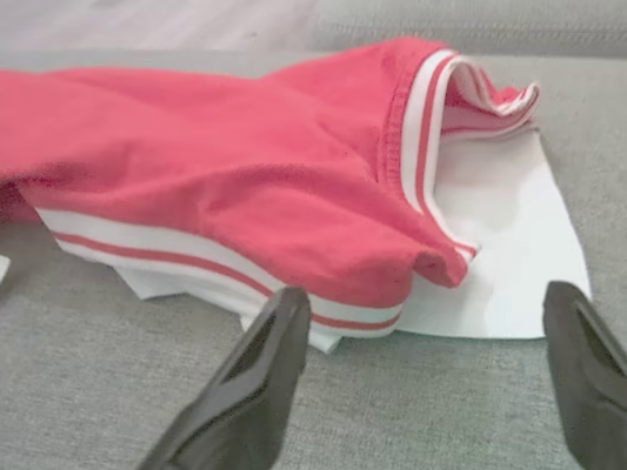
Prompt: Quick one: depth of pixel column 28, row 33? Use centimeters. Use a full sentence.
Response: The depth of pixel column 28, row 33 is 167.6 cm.

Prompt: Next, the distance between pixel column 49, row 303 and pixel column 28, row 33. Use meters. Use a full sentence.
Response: The distance of pixel column 49, row 303 from pixel column 28, row 33 is about 1.671 m.

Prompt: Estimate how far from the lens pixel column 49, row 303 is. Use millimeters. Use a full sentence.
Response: From the viewpoint of this photo, pixel column 49, row 303 is 235 mm away.

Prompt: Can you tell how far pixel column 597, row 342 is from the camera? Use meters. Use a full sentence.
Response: The z-distance from the camera to pixel column 597, row 342 is 0.086 m.

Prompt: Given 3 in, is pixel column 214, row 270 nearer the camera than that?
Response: No.

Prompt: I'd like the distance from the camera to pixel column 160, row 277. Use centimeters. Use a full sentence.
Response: From where the picture was taken, pixel column 160, row 277 is about 22.1 cm away.

